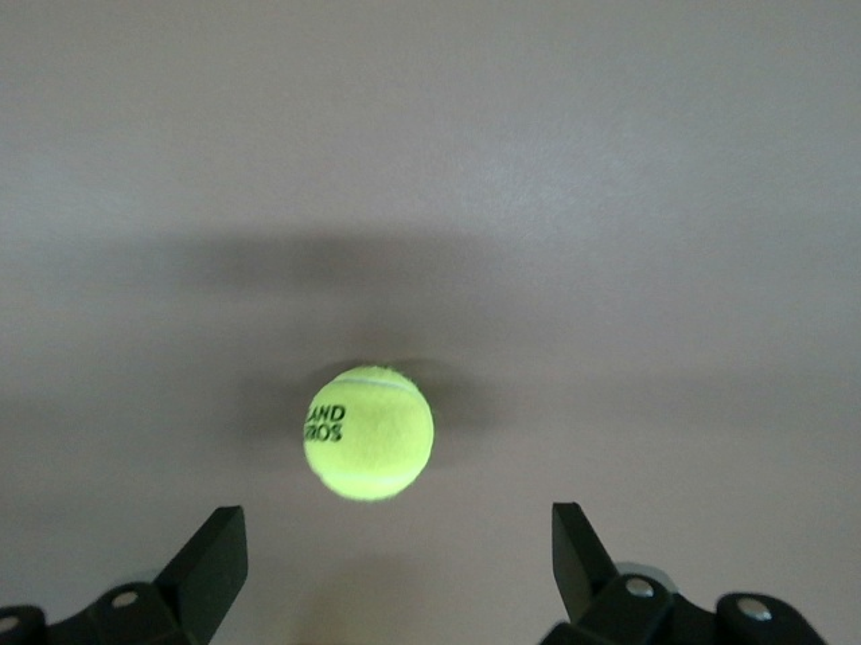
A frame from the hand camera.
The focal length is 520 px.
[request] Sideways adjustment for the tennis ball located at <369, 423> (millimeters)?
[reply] 19 mm to the left, approximately.
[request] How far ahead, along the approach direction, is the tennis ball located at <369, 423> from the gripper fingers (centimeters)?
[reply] 8.9 cm or so.
